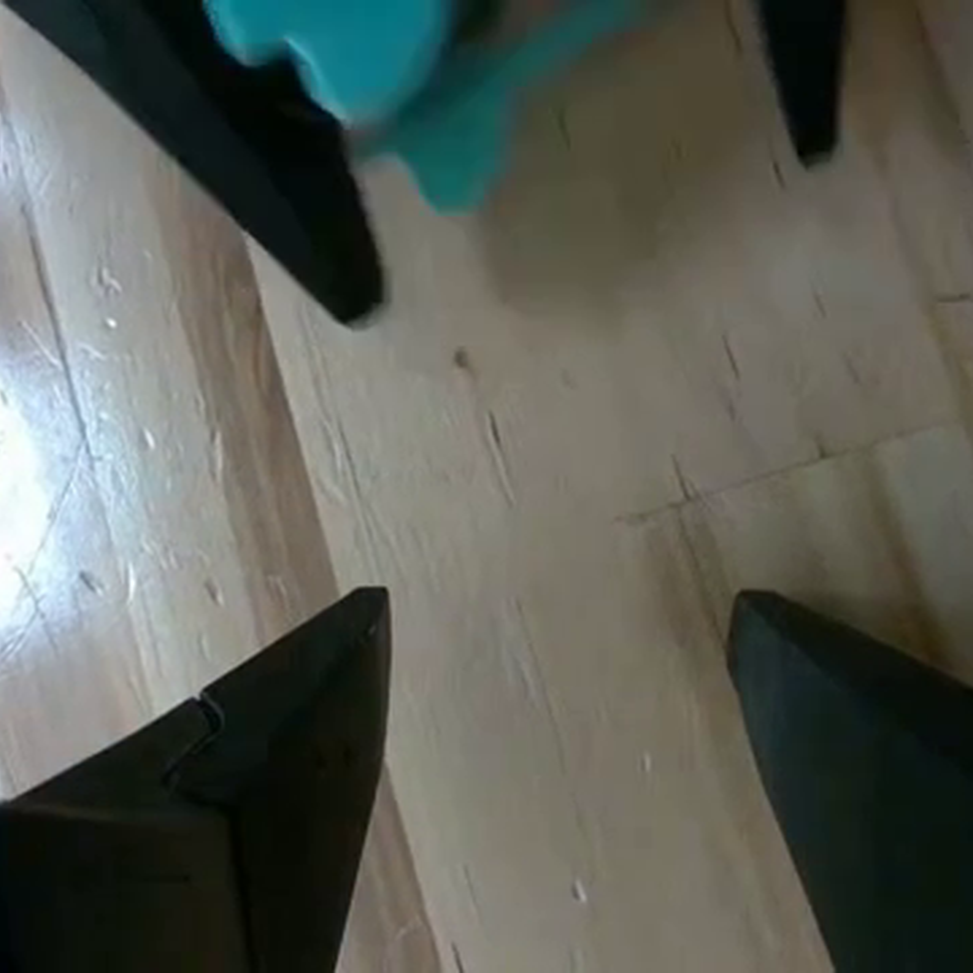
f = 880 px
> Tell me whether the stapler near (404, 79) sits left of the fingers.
Yes
